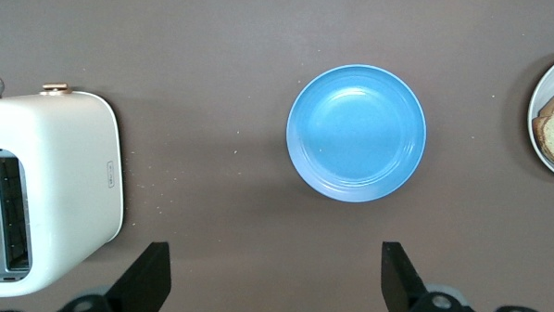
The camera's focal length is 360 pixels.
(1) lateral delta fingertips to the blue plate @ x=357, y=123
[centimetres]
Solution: 9.4 centimetres right
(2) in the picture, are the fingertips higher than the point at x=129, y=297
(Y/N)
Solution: Y
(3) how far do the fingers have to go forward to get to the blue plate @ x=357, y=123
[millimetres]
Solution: 365 millimetres
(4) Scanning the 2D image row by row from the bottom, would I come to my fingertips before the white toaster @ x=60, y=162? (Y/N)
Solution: Y
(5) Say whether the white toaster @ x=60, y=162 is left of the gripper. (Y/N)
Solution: Y
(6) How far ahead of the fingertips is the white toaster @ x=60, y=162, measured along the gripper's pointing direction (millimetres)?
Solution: 240 millimetres
